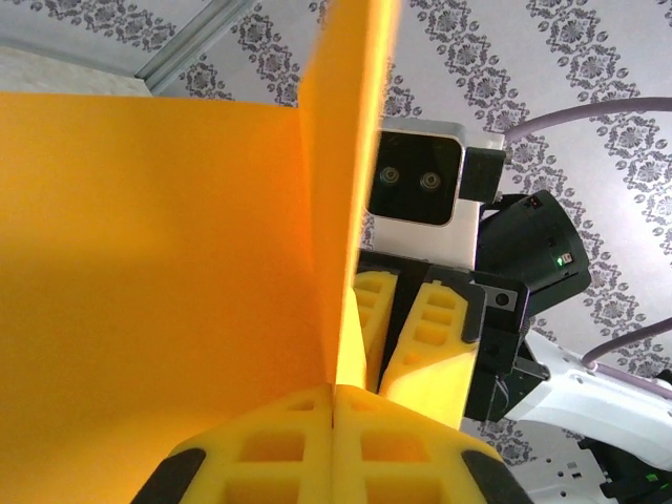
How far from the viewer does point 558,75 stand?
61.3 centimetres

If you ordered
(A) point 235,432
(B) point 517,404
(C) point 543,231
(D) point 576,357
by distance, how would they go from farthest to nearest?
1. (D) point 576,357
2. (B) point 517,404
3. (C) point 543,231
4. (A) point 235,432

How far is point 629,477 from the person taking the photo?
14.62 inches

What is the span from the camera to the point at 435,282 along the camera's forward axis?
17.2 centimetres

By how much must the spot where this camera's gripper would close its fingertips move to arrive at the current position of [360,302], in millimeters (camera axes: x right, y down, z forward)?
(12, -16, 69)

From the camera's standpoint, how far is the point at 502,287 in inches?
7.67

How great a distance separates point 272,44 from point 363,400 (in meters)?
0.75

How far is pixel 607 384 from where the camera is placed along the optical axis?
12.84 inches

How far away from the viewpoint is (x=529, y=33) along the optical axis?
2.002 feet

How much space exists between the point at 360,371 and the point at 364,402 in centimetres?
4.3

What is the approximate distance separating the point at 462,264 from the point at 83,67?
651 millimetres

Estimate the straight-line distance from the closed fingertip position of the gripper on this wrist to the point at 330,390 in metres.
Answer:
0.009

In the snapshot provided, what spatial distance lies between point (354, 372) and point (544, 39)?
0.68m

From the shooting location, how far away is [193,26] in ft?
2.35

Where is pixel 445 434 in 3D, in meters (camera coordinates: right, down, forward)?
(0.020, 0.030, 0.069)

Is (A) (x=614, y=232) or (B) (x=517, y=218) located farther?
(A) (x=614, y=232)

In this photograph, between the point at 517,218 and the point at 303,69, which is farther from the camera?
the point at 303,69

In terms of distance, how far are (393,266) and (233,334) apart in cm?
9.1

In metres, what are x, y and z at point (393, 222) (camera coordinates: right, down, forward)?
(0.031, -0.016, 0.203)

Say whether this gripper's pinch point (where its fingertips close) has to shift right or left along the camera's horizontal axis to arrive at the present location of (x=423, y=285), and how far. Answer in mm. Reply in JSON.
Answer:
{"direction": "right", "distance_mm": 38}

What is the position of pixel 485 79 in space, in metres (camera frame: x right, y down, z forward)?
(0.244, -0.275, 0.640)

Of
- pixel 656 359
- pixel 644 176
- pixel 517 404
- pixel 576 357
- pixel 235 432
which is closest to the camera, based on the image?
pixel 235 432

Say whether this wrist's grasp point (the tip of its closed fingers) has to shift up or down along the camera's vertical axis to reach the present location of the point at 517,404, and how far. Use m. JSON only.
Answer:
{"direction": "down", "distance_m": 0.076}

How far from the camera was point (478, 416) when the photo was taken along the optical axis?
0.19 meters

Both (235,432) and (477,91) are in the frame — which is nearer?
(235,432)

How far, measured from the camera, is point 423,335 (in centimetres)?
14.5

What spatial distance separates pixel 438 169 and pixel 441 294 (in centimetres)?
5.4
